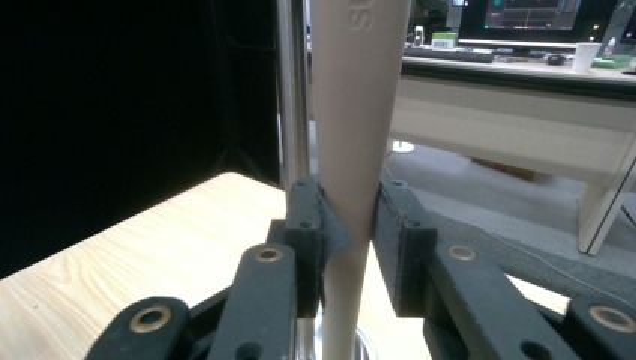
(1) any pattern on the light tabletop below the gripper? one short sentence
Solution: It has a light wood-grain pattern.
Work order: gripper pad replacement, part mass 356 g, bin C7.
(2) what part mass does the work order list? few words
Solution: 356 g
(3) Looking at this photo, what's the depth of the desk seen at (x=525, y=96)?
Solution: 1.36 m
(4) distance camera the pale handle seen at (x=353, y=135)
Solution: 0.08 m
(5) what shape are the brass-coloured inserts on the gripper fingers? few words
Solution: Round rings
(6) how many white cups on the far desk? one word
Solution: One
